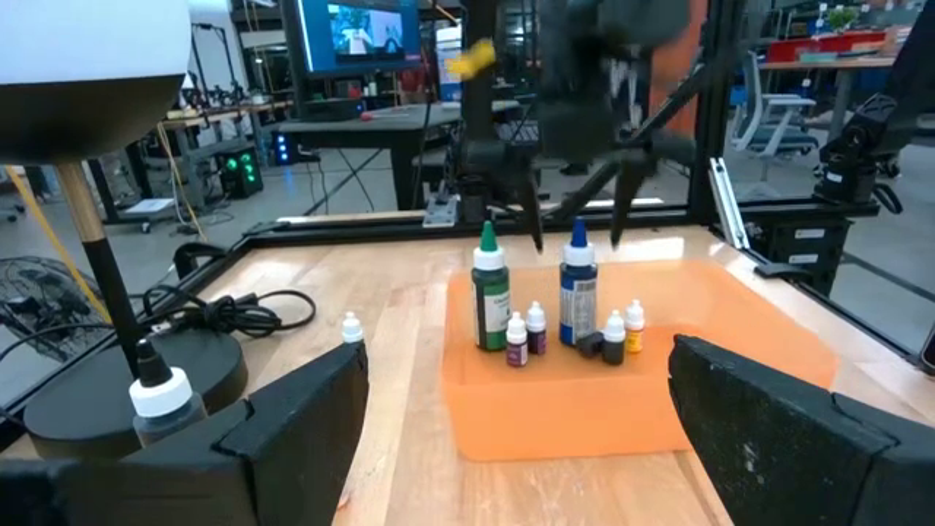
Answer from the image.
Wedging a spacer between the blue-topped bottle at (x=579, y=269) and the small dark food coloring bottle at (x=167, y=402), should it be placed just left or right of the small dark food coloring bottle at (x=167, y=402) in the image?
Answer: Right
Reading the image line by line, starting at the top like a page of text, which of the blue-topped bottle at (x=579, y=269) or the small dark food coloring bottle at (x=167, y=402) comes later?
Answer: The small dark food coloring bottle
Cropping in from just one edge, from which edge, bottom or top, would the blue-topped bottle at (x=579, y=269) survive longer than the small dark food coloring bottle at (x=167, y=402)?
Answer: Bottom
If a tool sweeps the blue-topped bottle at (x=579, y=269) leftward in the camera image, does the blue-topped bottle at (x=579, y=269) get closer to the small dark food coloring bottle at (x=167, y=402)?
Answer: Yes
